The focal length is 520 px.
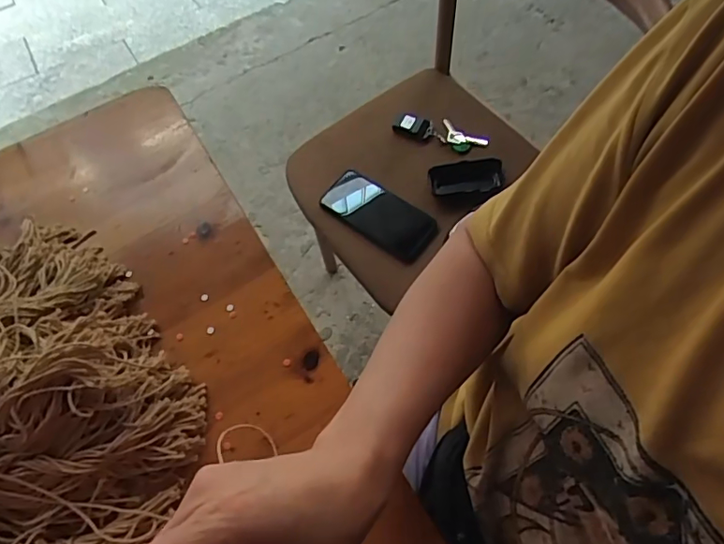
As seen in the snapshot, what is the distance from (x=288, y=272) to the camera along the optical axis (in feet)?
3.924

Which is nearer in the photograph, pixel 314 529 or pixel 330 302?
pixel 314 529

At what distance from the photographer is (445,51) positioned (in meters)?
0.847

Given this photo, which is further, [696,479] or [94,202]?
[94,202]

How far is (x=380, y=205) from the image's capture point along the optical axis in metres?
0.764

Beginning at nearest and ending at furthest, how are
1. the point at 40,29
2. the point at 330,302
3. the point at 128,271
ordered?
1. the point at 128,271
2. the point at 330,302
3. the point at 40,29

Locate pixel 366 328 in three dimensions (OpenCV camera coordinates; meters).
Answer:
(0.010, 0.121, 1.123)

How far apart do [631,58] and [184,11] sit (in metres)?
1.846

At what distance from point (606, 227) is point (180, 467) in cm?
30.3

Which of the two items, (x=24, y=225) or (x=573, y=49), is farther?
(x=573, y=49)

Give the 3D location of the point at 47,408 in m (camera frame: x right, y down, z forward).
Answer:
(-0.193, 0.084, 0.321)

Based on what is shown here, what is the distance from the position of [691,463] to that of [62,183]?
0.497 m

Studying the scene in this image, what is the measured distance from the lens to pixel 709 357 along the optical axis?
209 mm

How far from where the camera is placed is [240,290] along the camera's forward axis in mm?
412

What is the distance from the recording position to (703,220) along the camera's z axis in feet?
0.696

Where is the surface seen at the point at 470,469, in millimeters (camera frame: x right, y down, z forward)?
(76, 138, 366)

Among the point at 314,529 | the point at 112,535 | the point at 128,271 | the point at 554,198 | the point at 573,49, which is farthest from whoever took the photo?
the point at 573,49

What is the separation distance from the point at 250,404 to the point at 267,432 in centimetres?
2.4

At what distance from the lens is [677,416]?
220 millimetres

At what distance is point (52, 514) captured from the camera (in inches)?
12.85

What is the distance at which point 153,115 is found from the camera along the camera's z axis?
0.492m

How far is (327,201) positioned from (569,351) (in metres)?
0.554

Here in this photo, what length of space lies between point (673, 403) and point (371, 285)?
0.533m
